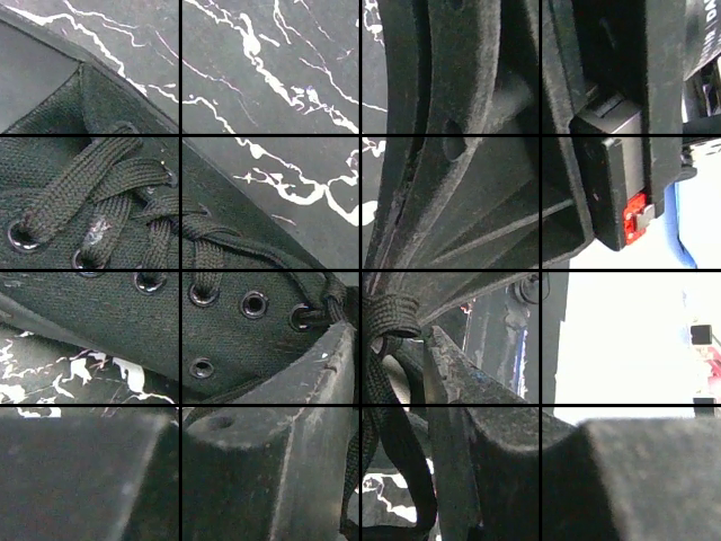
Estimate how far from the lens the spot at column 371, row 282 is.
0.154 meters
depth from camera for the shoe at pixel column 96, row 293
0.147 meters
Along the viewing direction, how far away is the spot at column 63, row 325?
0.149 meters
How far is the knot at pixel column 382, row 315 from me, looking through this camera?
0.148 meters
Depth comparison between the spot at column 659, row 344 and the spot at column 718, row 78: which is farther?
the spot at column 659, row 344
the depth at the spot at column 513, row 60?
0.107 meters
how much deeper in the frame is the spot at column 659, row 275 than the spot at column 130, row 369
0.427 meters
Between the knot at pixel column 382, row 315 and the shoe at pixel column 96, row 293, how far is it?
0.084 meters
